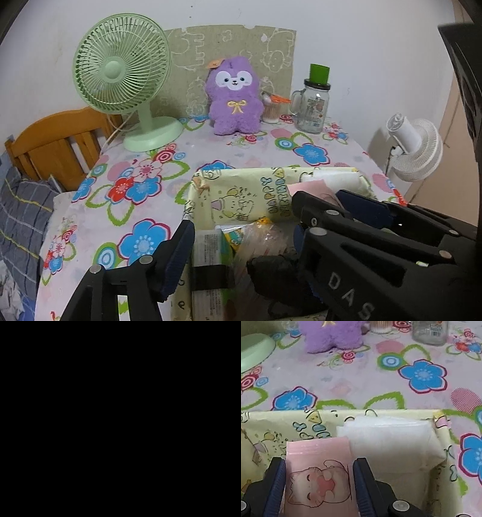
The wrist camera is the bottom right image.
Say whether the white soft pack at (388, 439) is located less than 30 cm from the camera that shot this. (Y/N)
Y.
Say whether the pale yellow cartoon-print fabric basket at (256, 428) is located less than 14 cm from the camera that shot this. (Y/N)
N.
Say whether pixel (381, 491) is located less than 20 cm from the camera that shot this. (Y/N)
Y.
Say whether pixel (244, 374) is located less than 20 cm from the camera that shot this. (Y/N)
N.
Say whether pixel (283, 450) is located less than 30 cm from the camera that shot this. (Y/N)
Y.
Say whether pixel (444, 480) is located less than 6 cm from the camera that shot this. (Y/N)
N.
